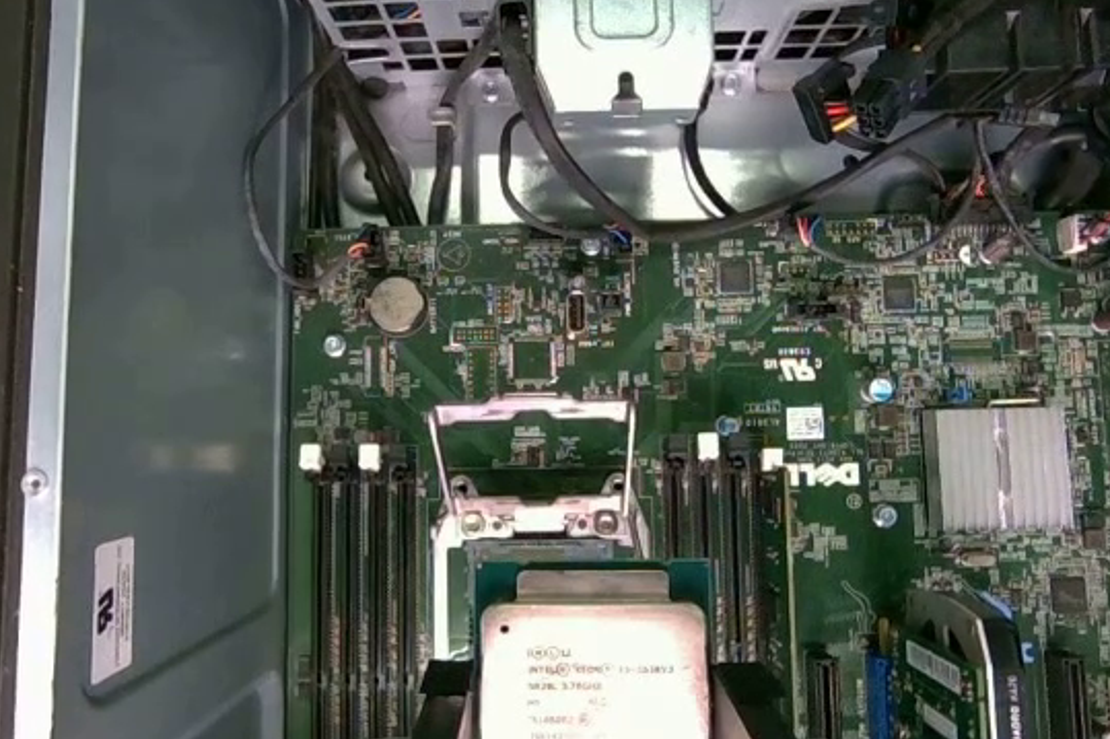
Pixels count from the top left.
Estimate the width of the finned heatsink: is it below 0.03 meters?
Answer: No
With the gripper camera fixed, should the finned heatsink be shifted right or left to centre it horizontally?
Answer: Left
